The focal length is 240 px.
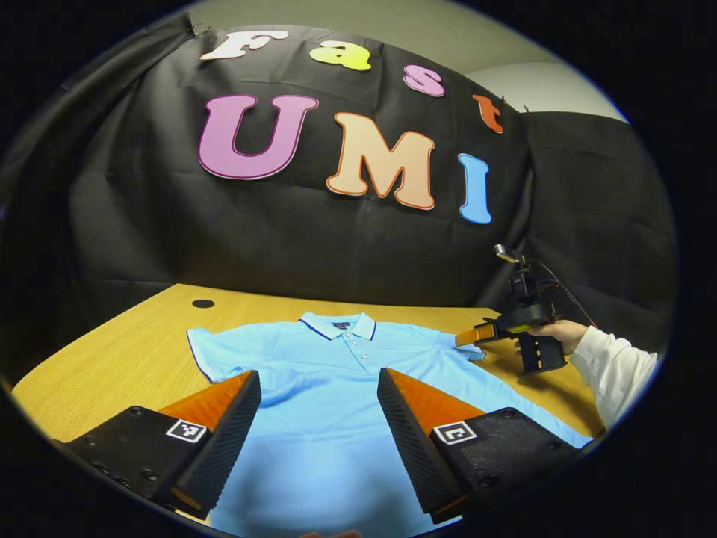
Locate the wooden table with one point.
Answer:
(122, 359)

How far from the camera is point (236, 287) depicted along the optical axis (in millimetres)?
619

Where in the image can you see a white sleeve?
(616, 366)

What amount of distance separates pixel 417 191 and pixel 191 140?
70.7 centimetres

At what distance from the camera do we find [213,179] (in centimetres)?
52.7

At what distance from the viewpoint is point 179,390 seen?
0.186 m

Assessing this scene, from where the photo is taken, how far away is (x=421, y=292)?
2.503 ft

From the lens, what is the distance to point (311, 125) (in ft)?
1.865

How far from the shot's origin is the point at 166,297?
45.7cm

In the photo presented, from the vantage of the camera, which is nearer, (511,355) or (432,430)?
(432,430)

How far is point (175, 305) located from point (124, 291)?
0.291 metres

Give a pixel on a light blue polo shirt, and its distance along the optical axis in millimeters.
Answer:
(331,388), 266 millimeters

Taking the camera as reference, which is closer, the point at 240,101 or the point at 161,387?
the point at 161,387

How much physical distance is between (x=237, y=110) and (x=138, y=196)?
42.8 centimetres

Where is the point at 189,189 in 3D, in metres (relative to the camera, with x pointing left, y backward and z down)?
(0.462, -0.510, -0.261)

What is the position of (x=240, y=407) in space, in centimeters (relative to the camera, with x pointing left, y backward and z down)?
(5.7, -9.1, 8.1)

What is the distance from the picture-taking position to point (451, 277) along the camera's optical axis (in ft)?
2.529

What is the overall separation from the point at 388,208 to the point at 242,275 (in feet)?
1.534

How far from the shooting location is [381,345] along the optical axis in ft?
1.376

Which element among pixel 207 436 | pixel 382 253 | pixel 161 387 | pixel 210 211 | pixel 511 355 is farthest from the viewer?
pixel 382 253
